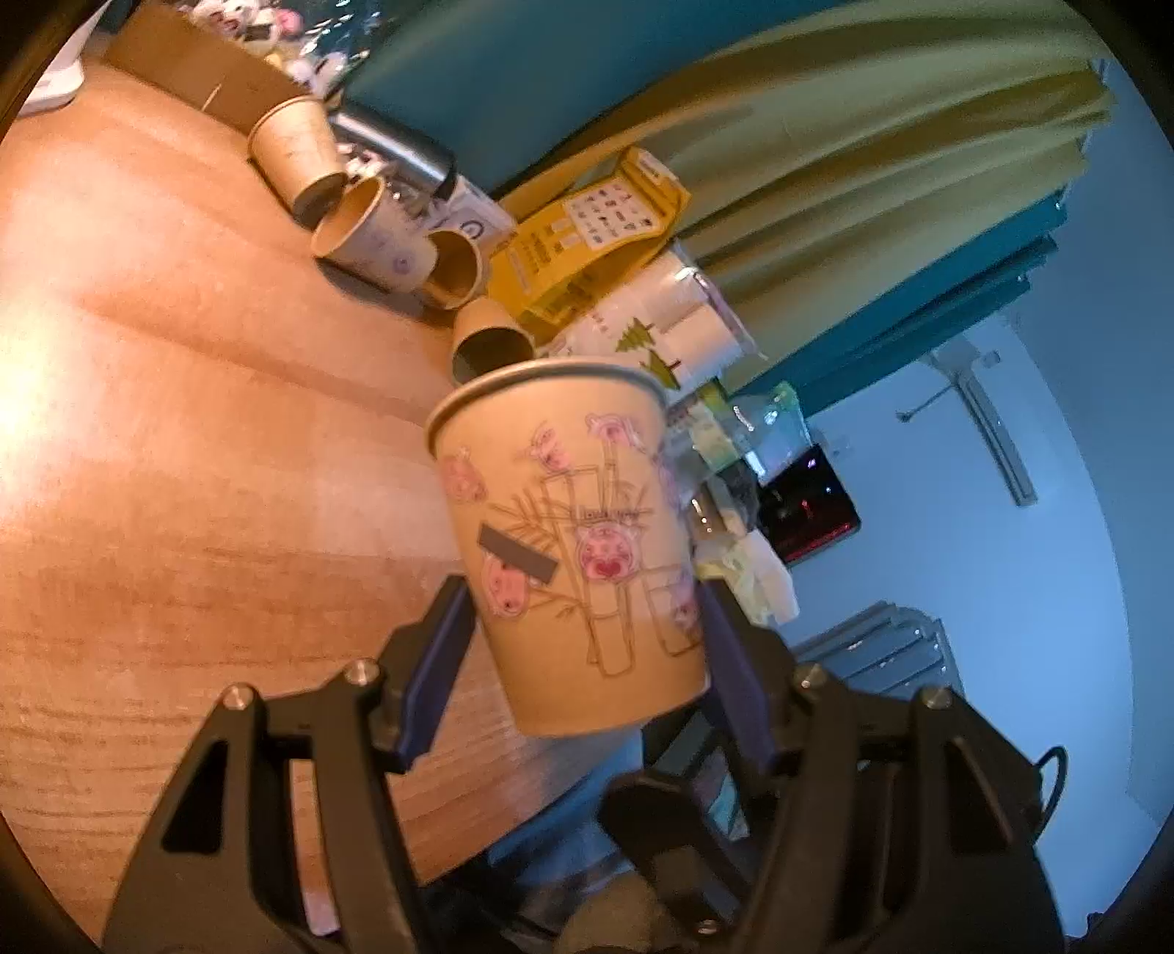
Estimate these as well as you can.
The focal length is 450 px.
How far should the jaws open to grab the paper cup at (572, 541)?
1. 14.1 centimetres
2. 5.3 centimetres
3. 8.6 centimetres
2
